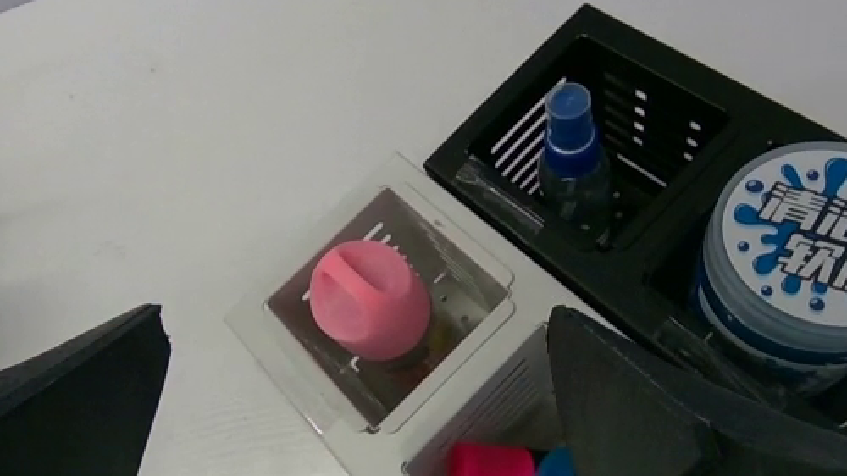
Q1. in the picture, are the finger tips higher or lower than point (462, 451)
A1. higher

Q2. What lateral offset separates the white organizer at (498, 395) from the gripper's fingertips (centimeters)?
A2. right: 5.2

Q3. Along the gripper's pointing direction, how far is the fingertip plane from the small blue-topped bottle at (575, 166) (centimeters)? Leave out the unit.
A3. 11.9

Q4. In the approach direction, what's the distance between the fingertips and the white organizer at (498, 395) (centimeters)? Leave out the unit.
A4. 3.9

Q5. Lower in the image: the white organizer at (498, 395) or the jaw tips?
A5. the white organizer at (498, 395)

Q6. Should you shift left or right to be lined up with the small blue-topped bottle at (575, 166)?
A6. right

